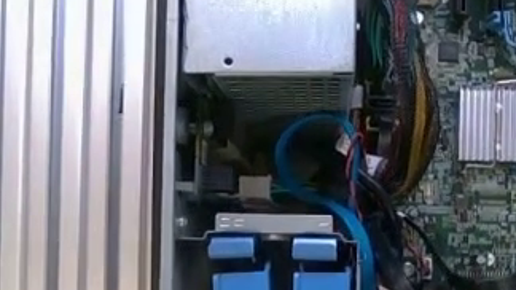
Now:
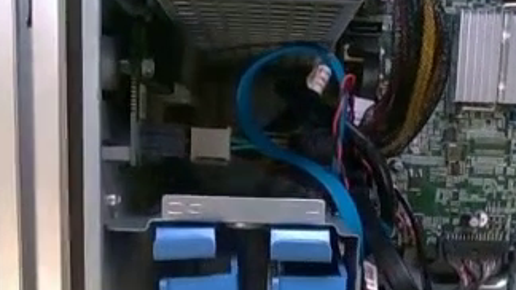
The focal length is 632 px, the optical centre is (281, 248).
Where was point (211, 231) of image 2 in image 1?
[250, 239]
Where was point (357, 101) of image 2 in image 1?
[371, 156]
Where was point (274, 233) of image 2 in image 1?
[296, 240]
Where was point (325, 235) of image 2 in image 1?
[333, 241]
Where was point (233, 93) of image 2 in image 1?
[274, 152]
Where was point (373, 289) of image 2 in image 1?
out of view
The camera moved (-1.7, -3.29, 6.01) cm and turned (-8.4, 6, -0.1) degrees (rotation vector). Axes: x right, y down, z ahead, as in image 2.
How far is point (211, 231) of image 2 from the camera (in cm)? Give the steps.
In image 1: (250, 239)
Lens distortion: small
Without the rotation = (250, 239) rotated by (8.4, -6, 0.1) degrees = (182, 145)
Disparity in y = 145 - 231 = -86 px
Pixels from centre = 145 - 248 = -103 px
Depth = (focal length · move down - pixels from centre · move ahead) / disparity = (632 · (-3.29) - (-103) · 6.01) / (-86) = (-2079.28 - (-619.03)) / (-86) = -1460.25 / (-86) = 17.0 cm
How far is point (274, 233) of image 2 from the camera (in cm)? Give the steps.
In image 1: (296, 240)
Lens distortion: small
Without the rotation = (296, 240) rotated by (8.4, -6, 0.1) degrees = (229, 146)
Disparity in y = 146 - 233 = -87 px
Pixels from centre = 146 - 248 = -102 px
Depth = (focal length · move down - pixels from centre · move ahead) / disparity = (632 · (-3.29) - (-102) · 6.01) / (-87) = (-2079.28 - (-613.02)) / (-87) = -1466.26 / (-87) = 16.9 cm
